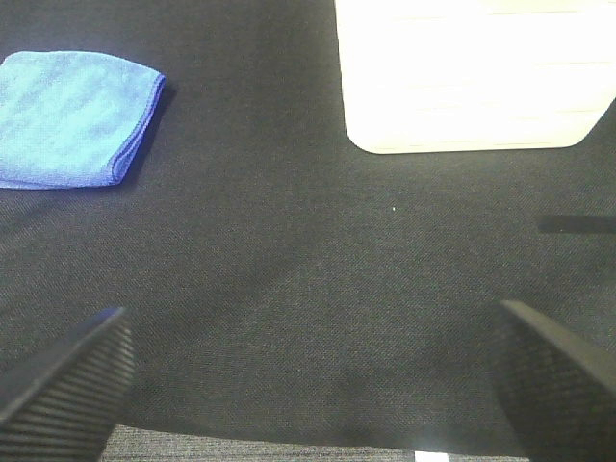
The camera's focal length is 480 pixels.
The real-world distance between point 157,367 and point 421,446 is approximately 185 millimeters.
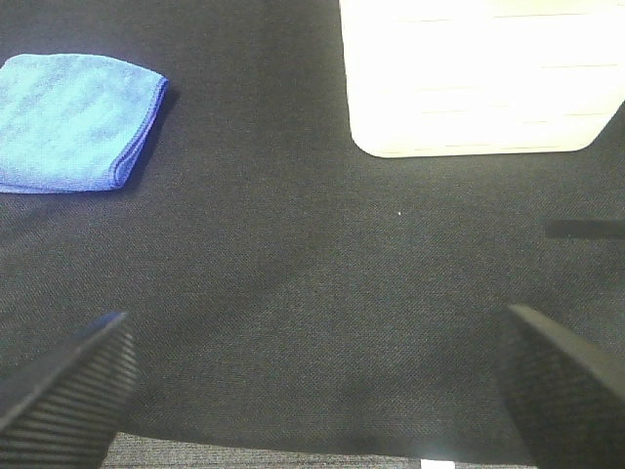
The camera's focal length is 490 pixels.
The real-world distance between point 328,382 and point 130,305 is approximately 158 millimeters.
